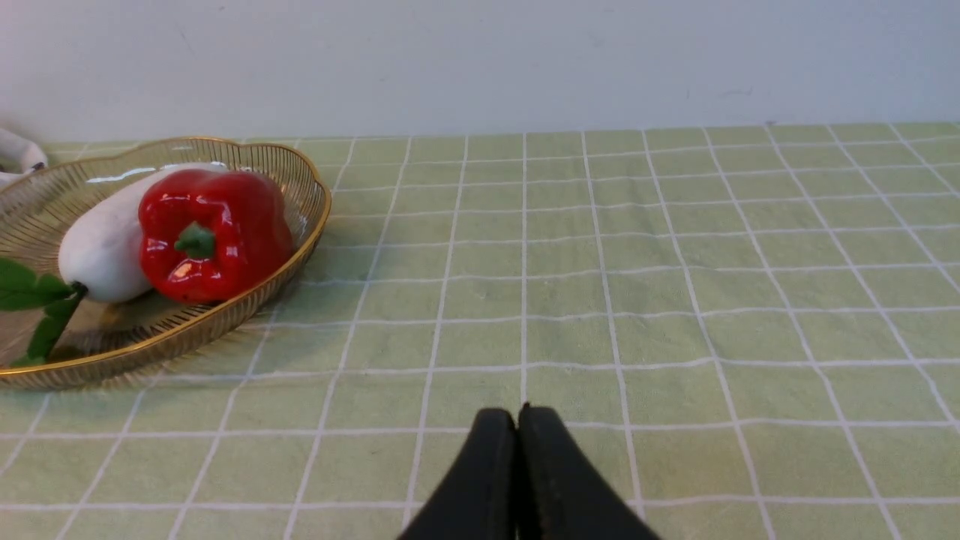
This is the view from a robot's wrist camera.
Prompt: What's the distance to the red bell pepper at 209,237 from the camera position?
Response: 35 centimeters

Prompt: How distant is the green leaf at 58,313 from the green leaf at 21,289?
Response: 2 centimeters

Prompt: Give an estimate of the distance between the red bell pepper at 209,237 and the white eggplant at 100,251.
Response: 7 centimeters

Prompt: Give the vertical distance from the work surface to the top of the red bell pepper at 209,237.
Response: 7 centimeters

